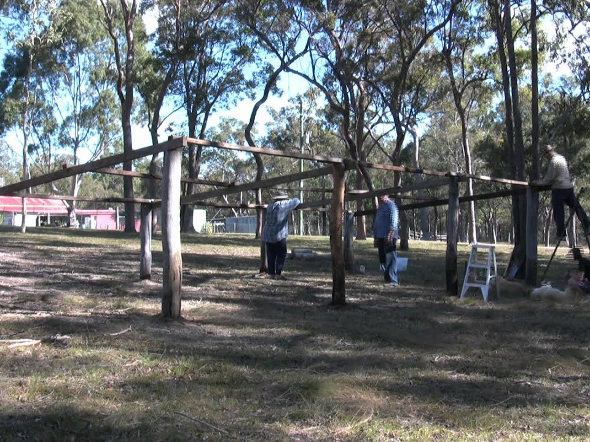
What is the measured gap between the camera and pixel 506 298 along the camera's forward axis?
9.93 m

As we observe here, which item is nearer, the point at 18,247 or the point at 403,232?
the point at 18,247

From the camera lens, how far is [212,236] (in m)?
24.8

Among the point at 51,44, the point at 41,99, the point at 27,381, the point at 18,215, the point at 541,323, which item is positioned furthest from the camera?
the point at 18,215

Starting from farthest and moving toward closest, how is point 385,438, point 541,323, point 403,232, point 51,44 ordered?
point 51,44 > point 403,232 > point 541,323 > point 385,438

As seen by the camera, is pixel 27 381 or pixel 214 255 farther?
pixel 214 255

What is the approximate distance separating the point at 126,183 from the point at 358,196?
641 inches

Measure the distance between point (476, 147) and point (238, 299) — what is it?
93.8 feet

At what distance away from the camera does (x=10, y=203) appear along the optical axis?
6541 cm

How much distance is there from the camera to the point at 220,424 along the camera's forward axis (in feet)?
13.0

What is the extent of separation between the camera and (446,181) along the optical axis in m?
10.00

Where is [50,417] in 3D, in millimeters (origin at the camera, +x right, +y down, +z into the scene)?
(-1564, 1254, 3960)

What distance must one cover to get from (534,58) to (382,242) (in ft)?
16.6

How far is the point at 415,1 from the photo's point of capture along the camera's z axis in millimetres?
19921

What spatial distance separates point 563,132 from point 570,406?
23018 millimetres

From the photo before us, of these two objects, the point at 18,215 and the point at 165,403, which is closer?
the point at 165,403

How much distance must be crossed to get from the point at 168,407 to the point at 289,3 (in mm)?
19620

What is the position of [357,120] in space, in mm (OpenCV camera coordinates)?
(2378, -3837, 23994)

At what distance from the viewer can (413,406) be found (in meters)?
4.52

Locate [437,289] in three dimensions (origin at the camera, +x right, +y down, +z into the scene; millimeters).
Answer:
(2464, 1183, 10882)

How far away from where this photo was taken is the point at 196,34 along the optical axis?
26.8m

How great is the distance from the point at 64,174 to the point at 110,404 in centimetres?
483

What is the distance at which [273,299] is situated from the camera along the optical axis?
9.32 m
